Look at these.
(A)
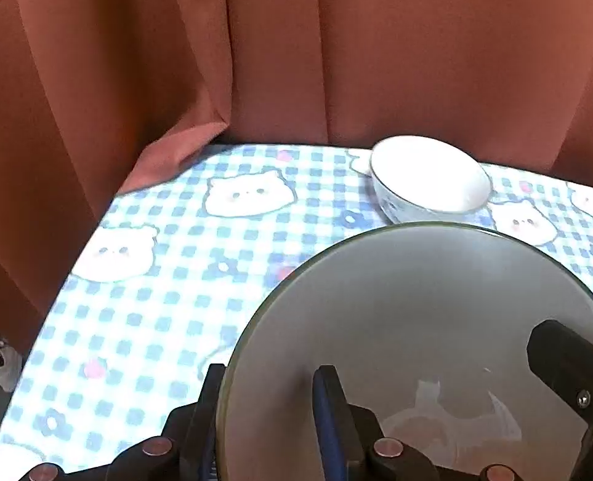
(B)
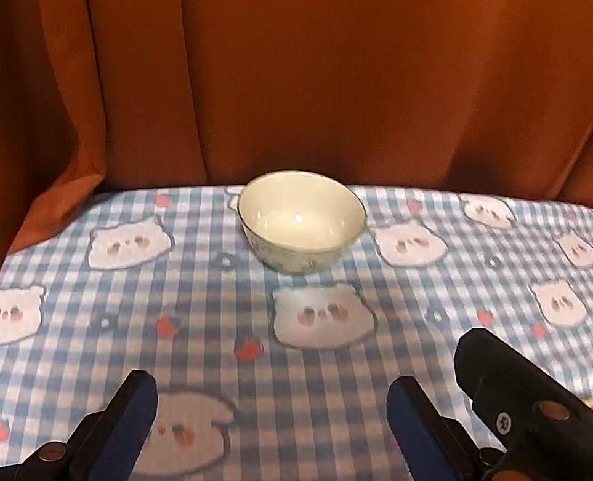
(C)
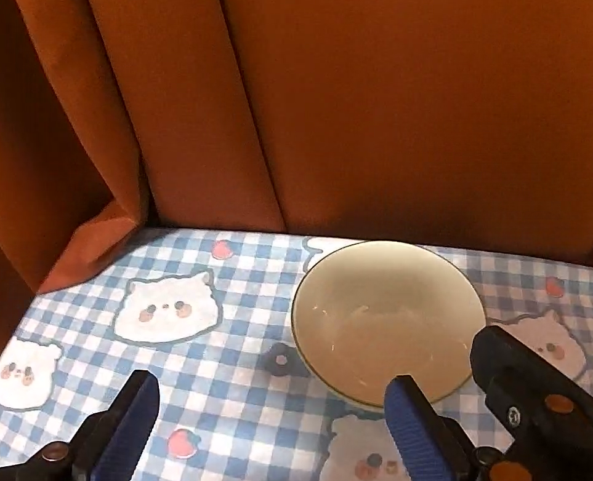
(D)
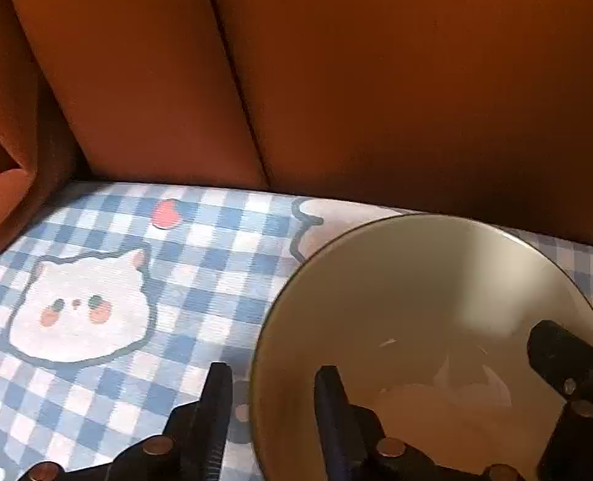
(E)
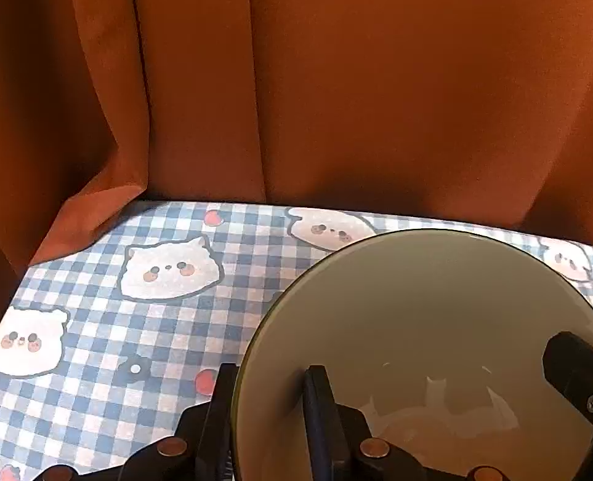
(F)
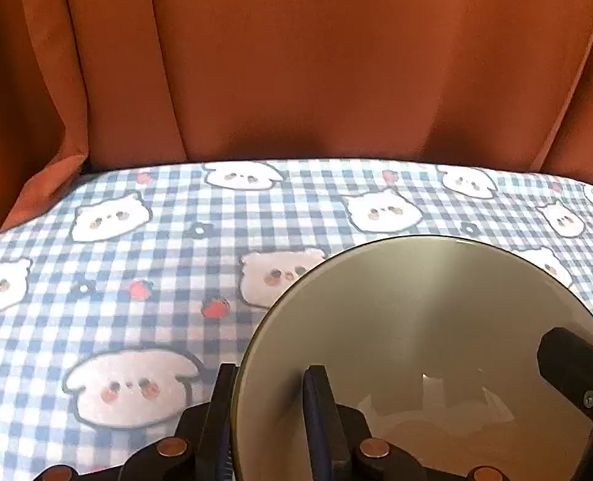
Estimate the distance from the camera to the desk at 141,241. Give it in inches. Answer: 15.5 inches
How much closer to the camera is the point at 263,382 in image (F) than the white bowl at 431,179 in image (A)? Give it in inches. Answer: 11.6 inches
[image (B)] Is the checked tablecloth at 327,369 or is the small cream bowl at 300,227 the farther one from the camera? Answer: the small cream bowl
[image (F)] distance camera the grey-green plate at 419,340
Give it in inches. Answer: 5.1 inches
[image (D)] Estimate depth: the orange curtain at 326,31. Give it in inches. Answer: 6.0 inches
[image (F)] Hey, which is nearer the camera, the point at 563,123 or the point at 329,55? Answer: the point at 329,55
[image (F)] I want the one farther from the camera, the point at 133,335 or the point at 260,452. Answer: the point at 133,335
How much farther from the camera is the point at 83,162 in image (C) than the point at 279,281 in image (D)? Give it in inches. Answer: 8.3 inches
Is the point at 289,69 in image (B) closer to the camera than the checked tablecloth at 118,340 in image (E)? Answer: no
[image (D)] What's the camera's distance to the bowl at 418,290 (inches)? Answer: 5.6 inches
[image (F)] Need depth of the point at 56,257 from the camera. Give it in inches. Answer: 14.4 inches
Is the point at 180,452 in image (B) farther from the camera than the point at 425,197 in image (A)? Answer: no
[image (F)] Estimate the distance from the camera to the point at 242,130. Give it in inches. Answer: 19.2 inches
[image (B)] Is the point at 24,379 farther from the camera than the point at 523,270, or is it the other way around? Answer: the point at 523,270
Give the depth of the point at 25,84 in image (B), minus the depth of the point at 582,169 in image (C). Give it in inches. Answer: 4.4 inches
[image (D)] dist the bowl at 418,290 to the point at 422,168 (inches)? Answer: 3.7 inches
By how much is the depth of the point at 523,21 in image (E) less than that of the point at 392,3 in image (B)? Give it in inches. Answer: 3.4 inches
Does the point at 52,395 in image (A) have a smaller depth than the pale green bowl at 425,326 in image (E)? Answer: no
